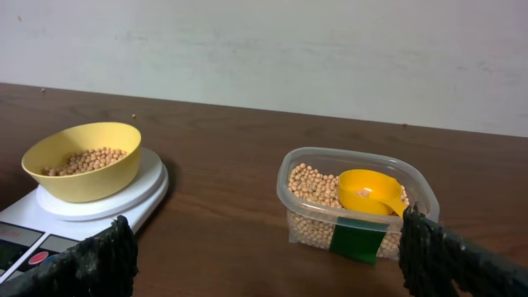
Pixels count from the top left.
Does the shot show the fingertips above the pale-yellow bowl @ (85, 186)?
No.
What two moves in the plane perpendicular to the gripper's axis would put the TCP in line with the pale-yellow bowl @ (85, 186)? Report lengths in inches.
It's 7.1 in to the left and 3.0 in down in the gripper's frame.
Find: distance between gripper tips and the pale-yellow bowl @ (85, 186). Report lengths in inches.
It's 9.8 in.
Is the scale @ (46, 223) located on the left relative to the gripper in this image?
yes
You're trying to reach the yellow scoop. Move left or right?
From what I can see, right.
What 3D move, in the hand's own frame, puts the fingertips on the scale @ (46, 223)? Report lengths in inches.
Using the gripper's own axes, the move from the fingertips to the scale @ (46, 223) is 9.3 in to the left, 4.9 in down and 6.1 in forward.
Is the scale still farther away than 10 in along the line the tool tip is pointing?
no
